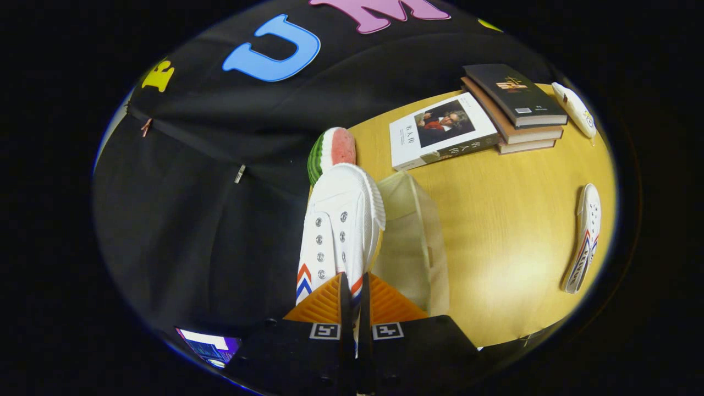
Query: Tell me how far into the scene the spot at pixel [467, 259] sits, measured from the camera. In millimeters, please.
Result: 293 millimeters
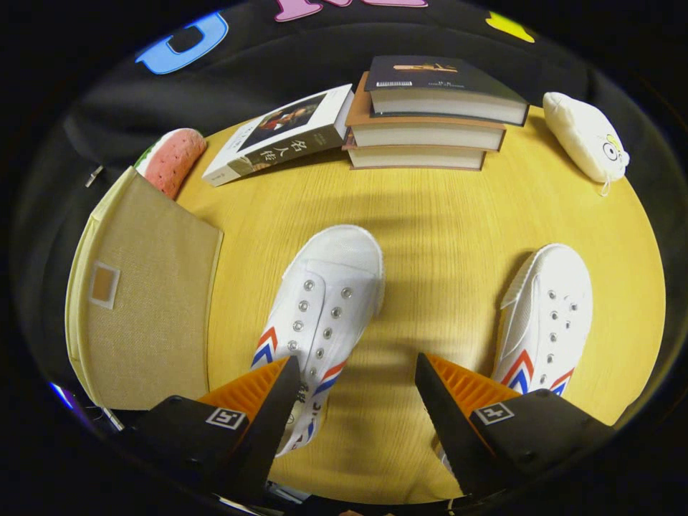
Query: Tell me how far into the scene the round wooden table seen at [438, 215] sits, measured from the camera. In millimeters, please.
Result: 228 millimeters
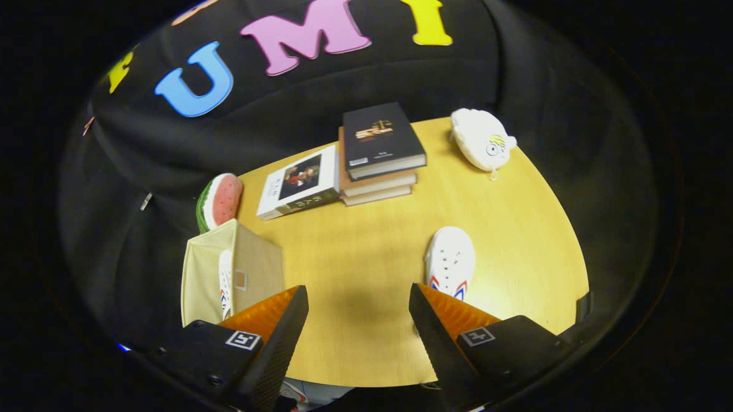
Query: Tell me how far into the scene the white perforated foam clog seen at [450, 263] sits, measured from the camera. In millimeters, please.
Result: 304 millimeters
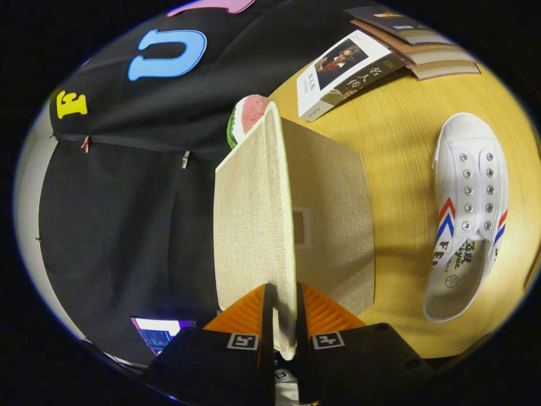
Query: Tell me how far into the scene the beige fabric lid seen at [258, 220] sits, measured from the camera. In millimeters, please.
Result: 165 millimeters
